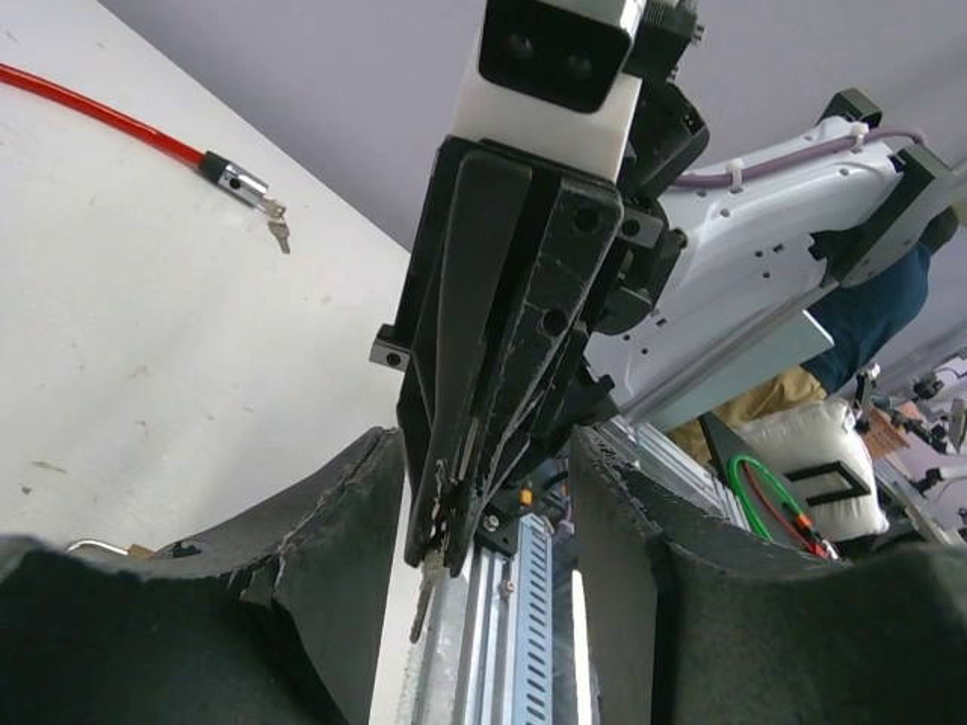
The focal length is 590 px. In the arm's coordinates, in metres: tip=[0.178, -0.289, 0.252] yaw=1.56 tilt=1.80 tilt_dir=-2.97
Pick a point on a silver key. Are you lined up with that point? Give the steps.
Silver key: at (434, 570)
Going straight down, the gripper lands at: (407, 512)
Error right in the image ≈ 0.018 m
Error up in the image ≈ -0.005 m
Image right, in the arm's axes = (cos(yaw), sin(yaw)) = (cos(1.56), sin(1.56)) = (0.011, 1.000)
Image up, in the arm's axes = (-sin(yaw), cos(yaw)) = (-1.000, 0.011)
Move = error right * image right + error up * image up = 0.018 * (0.011, 1.000) + (-0.005) * (-1.000, 0.011) = (0.005, 0.018) m
Goal = tip + move = (0.178, -0.289) + (0.005, 0.018) = (0.183, -0.271) m
Distance to move = sqrt(0.005^2 + 0.018^2) = 0.019 m
Lined up (within 0.02 m)? 0.019 < 0.02, so yes
